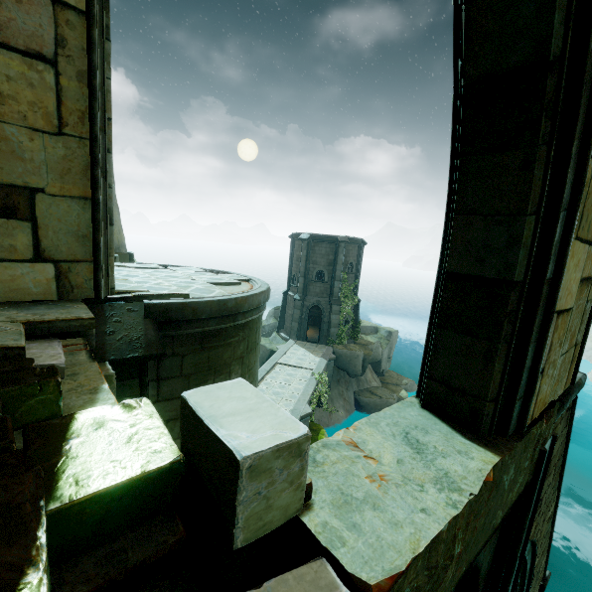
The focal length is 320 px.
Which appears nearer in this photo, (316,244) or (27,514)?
(27,514)

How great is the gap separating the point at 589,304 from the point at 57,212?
6026 mm

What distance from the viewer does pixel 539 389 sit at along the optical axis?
2591mm

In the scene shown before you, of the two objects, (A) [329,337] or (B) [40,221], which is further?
(A) [329,337]

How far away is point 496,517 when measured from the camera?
7.62 ft

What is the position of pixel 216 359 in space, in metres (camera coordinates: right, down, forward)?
(-1.46, 1.15, 5.76)

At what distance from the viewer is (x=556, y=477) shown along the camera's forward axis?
4.87 m

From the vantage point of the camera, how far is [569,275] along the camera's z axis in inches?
96.4

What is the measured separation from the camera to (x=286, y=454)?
1.29m

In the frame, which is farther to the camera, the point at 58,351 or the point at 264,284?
the point at 264,284

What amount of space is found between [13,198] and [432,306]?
4.43m

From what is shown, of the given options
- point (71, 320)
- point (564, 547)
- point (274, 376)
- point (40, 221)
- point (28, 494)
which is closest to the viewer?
point (28, 494)

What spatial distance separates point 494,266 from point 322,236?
2619 cm

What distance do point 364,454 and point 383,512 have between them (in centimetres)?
46

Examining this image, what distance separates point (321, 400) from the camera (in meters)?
24.8

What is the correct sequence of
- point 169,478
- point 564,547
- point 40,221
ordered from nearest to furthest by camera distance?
point 169,478
point 40,221
point 564,547

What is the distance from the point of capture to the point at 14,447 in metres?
1.54

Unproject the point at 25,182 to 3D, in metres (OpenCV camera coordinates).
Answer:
(-2.95, -1.23, 3.49)

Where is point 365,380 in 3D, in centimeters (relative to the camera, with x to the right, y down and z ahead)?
(649, 802, 2973)

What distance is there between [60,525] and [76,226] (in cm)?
359

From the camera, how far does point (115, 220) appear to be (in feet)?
42.1

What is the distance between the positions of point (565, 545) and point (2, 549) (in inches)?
1413

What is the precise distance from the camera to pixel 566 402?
3366mm
